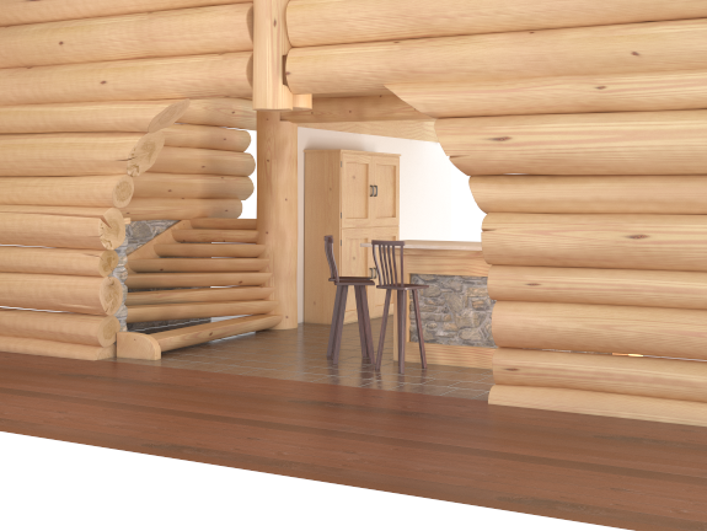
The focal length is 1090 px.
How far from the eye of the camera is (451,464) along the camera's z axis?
286 inches

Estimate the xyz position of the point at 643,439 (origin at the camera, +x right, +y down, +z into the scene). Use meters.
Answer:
(2.12, 1.27, 8.07)

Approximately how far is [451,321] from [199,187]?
497cm

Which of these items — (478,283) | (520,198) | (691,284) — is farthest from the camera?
(478,283)

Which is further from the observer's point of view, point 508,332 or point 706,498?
point 508,332

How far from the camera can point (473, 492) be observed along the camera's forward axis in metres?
6.59

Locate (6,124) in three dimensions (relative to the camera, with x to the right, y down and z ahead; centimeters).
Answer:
(-392, -159, 1220)

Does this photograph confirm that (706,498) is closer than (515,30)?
Yes

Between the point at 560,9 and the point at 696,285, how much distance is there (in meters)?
2.52

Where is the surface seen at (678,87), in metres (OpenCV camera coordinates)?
(2.56, -1.40, 8.59)

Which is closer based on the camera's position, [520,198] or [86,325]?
[520,198]

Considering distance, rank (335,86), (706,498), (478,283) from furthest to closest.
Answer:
(478,283) > (335,86) > (706,498)

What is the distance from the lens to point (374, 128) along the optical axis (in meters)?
16.9

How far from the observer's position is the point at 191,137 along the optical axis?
14787mm

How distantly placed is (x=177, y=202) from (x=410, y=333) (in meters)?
4.42

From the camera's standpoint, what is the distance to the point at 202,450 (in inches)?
299

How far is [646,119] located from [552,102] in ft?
2.66

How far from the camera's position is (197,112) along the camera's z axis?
14779 mm

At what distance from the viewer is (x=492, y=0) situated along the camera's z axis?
9268 mm

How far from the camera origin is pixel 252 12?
10552 mm

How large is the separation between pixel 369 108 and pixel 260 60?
349cm

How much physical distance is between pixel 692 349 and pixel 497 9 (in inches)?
128

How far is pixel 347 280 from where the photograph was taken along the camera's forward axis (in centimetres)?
1172
